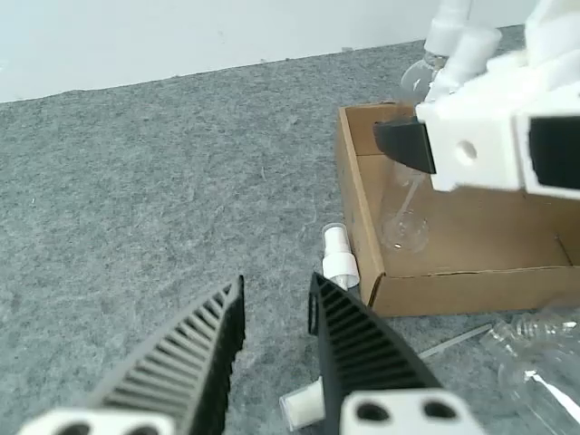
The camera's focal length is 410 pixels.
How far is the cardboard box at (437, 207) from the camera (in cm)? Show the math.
Actual size: about 15.7 cm
Opposite edges: (345, 212), (571, 201)
Size in pixels = sqrt((571 - 345)^2 + (212 - 201)^2) = 226 px
Distance from the camera = focal length * actual size / size in pixels = 410 * 15.7 / 226 = 28.5 cm
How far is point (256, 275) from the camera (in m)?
0.284
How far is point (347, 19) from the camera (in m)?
0.462
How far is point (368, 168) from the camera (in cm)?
34.9
